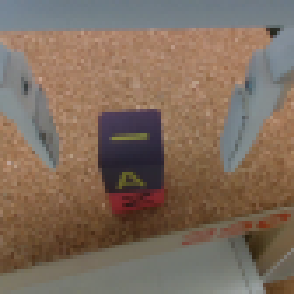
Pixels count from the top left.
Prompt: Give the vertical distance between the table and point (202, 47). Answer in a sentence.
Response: Relative to the table, the height of point (202, 47) is 0 inches.

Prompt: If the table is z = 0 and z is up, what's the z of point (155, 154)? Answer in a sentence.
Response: Relative to the table, the height of point (155, 154) is 3 inches.

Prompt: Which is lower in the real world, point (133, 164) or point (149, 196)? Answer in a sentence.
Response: Of point (133, 164) and point (149, 196), point (149, 196) is lower.

